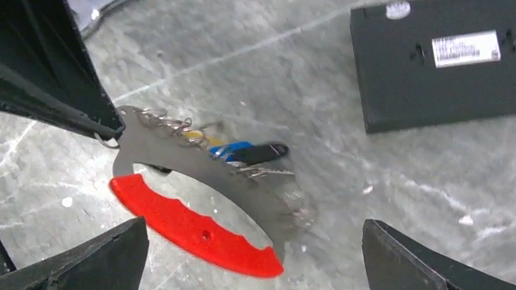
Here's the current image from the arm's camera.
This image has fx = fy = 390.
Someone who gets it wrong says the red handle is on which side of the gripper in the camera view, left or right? right
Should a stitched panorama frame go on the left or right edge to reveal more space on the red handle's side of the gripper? left
